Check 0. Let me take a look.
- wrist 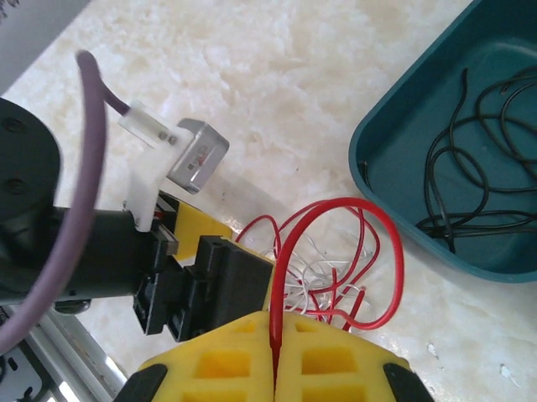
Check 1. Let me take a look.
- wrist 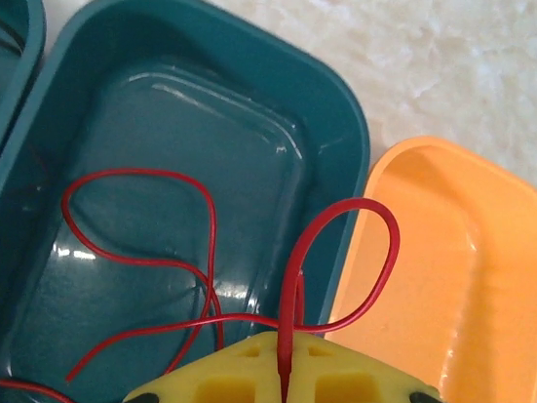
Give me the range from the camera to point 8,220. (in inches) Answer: 6.7 inches
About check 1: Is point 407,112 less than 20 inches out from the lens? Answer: yes
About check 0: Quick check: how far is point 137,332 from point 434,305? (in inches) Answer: 10.7 inches
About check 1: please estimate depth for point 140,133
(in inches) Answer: 9.3 inches
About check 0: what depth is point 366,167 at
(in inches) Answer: 12.0 inches
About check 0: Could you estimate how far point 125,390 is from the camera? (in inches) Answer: 2.2 inches
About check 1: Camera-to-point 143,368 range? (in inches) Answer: 8.9 inches
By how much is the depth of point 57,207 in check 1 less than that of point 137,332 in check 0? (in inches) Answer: 4.0 inches
